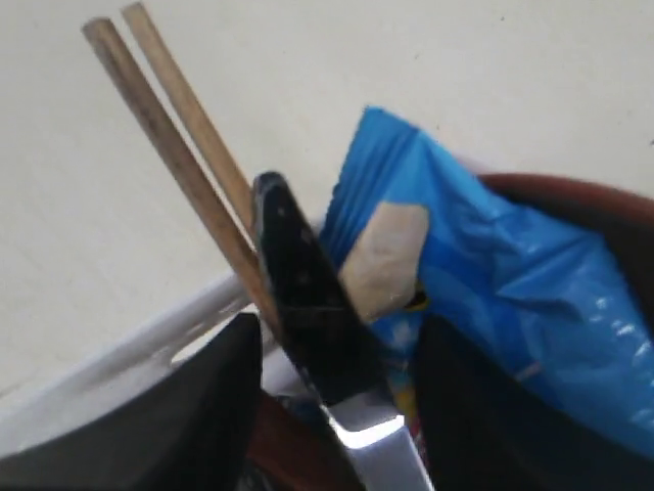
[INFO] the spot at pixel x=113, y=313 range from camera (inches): 7.7
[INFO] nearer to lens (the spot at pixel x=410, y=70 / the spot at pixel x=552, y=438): spot at pixel x=552, y=438
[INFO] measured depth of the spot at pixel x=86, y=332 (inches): 7.6
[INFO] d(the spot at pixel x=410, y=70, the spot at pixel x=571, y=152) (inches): 3.1
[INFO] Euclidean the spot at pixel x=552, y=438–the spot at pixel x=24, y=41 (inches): 10.2
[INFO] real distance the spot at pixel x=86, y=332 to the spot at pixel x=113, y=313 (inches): 0.5
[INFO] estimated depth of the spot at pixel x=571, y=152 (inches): 8.7
